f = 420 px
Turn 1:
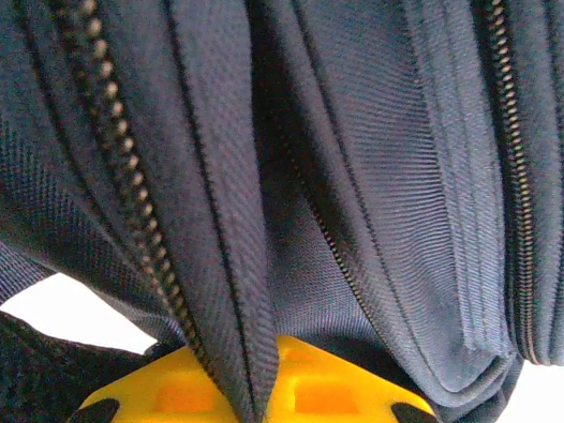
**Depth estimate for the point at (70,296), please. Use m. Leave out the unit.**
0.173

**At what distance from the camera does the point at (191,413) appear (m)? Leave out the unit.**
0.060

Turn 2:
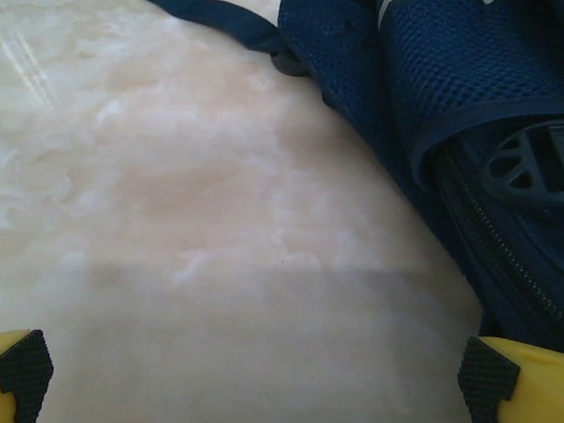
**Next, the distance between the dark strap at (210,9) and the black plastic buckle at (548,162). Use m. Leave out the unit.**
0.219

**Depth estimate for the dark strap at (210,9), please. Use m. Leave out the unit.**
0.262

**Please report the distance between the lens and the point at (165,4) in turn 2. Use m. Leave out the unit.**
0.271

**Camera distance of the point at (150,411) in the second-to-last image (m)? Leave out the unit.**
0.061

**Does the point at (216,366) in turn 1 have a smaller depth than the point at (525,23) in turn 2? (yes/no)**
yes

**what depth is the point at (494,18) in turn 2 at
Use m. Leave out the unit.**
0.151

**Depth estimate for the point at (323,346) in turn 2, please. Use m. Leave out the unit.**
0.149

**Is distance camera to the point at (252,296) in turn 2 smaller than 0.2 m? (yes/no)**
yes

